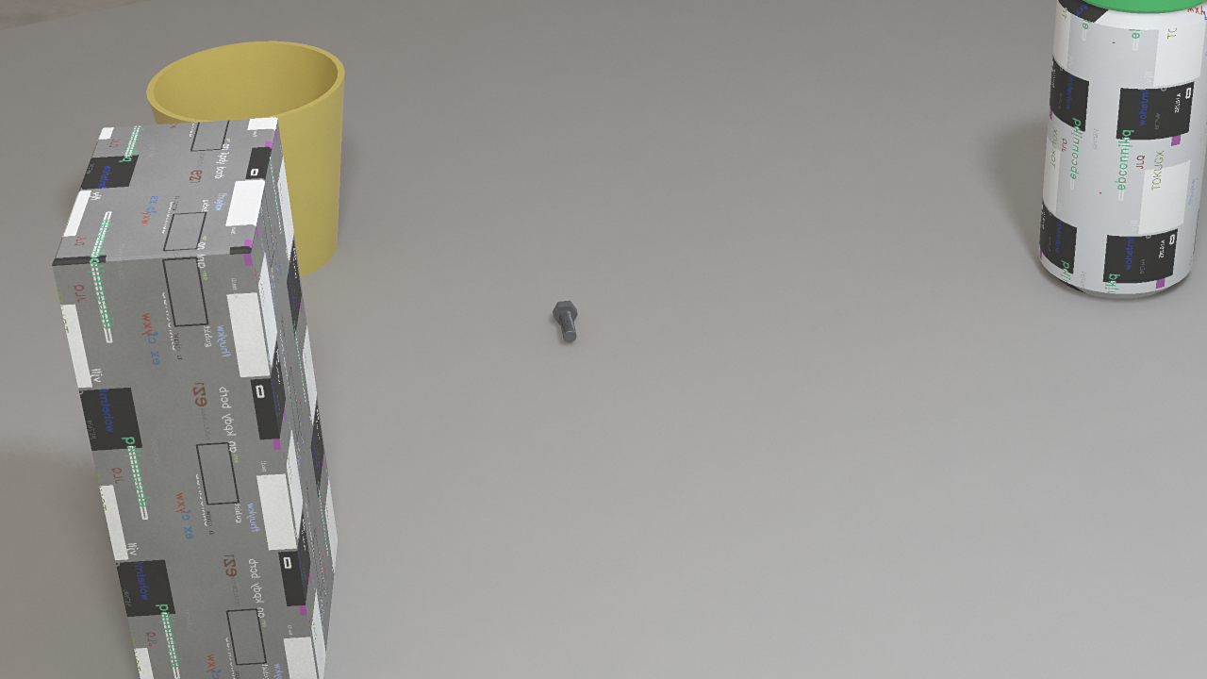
Which has the lower depth value, the box located at (202, 399) or the bolt located at (566, 319)?
box
Report the depth value at point (180, 345). In millimetres, please. Digits only.
630
Order point (728, 629) and point (68, 358) by distance to the camera: which is closest?
point (728, 629)
